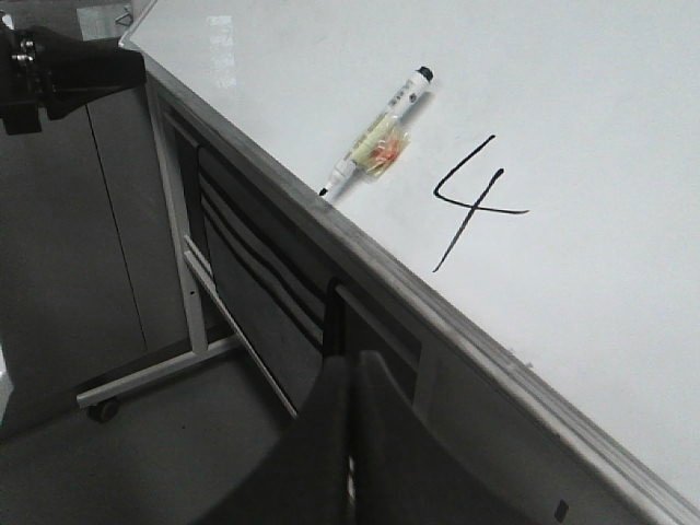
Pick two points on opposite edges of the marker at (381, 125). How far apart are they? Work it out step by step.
Physical size ≈ 13.4 cm
Edge pixels: (323, 195), (429, 69)
Size in pixels = √((429 - 323)² + (195 - 69)²) = 165 px
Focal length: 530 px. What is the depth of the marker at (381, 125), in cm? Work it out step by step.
Distance = focal length × physical size / size in pixels = 530 × 13.4 / 165 = 43.0 cm
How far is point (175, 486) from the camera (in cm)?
117.6
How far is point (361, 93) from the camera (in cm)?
49.2
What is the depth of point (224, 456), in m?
1.235
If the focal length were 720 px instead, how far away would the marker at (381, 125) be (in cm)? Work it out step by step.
Distance = focal length × physical size / size in pixels = 720 × 13.4 / 165 = 58.5 cm
